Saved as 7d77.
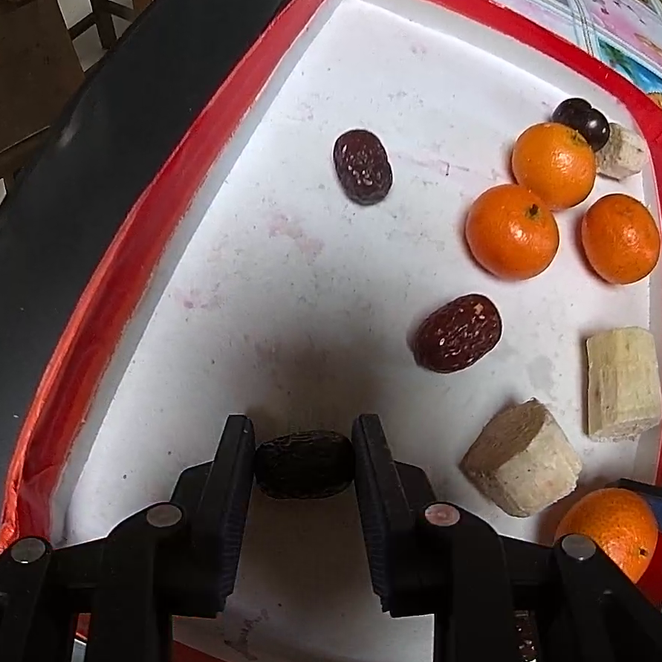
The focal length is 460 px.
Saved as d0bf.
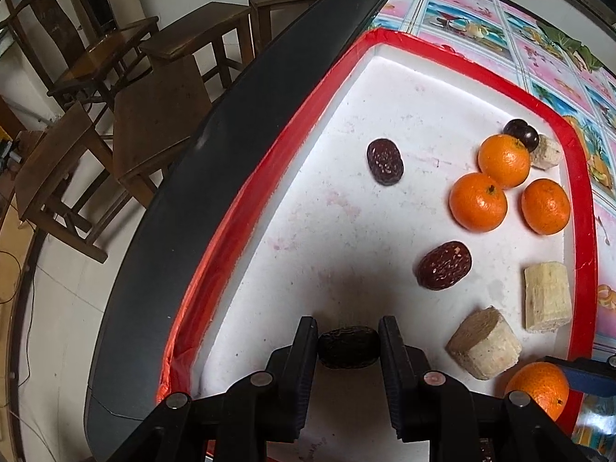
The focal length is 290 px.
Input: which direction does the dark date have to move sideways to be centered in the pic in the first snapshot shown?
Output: left
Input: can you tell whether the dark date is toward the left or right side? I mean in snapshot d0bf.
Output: right
